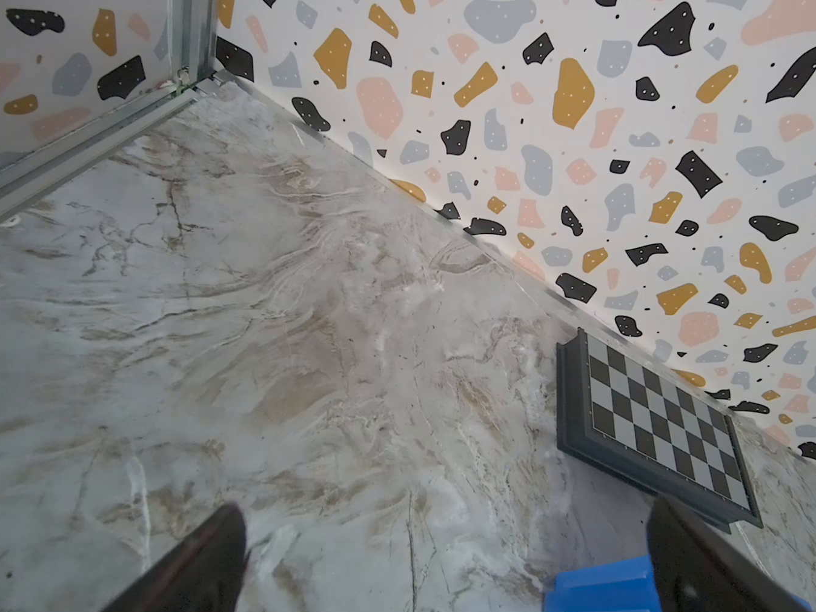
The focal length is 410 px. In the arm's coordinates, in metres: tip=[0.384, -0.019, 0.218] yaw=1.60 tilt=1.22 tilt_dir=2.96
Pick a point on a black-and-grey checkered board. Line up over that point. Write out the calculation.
Black-and-grey checkered board: at (647, 414)
Going straight down, the gripper lands at: (266, 611)
Gap right in the picture ≈ 0.343 m
Gap up in the picture ≈ 0.163 m
Picture right, in the arm's axes = (cos(yaw), sin(yaw)) = (cos(1.60), sin(1.60)) = (-0.029, 1.000)
Picture up, in the arm's axes = (-sin(yaw), cos(yaw)) = (-1.000, -0.029)
Move = gap right · picture right + gap up · picture up = 0.343 · (-0.029, 1.000) + 0.163 · (-1.000, -0.029) = (-0.173, 0.338) m
Target = tip + move = (0.384, -0.019) + (-0.173, 0.338) = (0.211, 0.319) m
Length of the move = √((-0.173)² + 0.338²) = 0.380 m
Lined up to begin with (within 0.02 m)? 0.380 ≥ 0.02, so no
